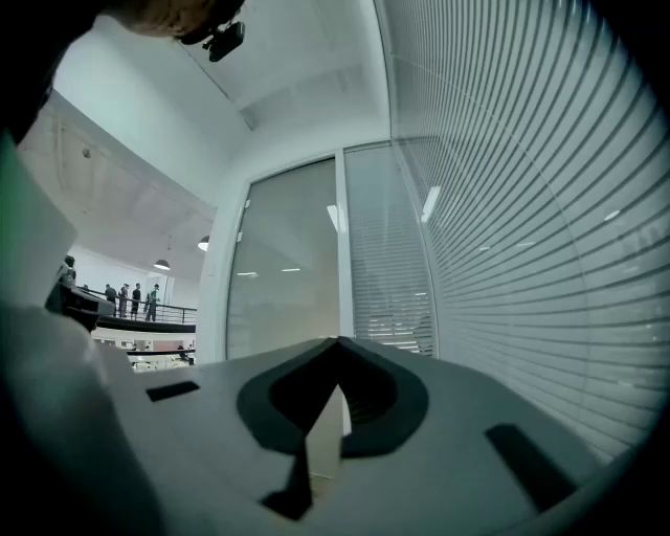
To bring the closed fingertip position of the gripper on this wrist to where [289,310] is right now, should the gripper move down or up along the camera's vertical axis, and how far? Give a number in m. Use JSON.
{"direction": "down", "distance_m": 0.198}

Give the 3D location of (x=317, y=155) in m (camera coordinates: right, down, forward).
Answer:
(-0.141, -0.870, 1.100)

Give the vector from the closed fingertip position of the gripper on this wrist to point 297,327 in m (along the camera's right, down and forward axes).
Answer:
(-0.197, 0.280, 0.703)

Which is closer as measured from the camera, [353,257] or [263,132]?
[353,257]

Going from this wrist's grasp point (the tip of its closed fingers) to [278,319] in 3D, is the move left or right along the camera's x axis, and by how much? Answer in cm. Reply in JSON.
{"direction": "left", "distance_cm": 31.5}

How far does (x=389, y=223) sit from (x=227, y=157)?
2.032 meters

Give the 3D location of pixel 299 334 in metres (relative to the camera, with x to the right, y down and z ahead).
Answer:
(-0.190, 0.369, 0.794)

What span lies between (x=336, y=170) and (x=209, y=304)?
132.2 centimetres

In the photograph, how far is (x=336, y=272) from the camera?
836 millimetres

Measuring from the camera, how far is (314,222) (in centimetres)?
96.1

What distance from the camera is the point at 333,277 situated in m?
0.833

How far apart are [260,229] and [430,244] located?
1.082 meters

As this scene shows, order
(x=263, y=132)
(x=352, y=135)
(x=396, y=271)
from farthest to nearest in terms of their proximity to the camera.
(x=263, y=132) > (x=352, y=135) > (x=396, y=271)

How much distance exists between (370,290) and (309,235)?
48.9cm

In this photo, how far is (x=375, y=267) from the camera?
2.519 feet

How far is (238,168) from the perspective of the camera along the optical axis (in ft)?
4.581

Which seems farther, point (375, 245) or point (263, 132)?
point (263, 132)

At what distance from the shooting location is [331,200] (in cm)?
97.5

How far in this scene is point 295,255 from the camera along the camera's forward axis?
0.930 m

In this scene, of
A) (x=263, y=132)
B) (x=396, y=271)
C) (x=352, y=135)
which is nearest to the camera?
(x=396, y=271)

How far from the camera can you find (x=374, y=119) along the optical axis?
1.093 metres

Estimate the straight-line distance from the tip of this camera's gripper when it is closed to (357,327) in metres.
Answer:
0.663

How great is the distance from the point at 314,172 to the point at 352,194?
0.418m

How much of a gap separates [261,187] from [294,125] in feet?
3.004

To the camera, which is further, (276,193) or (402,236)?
(276,193)

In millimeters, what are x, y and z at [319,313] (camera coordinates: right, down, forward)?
(-82, 250, 800)

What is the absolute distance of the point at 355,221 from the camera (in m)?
0.863
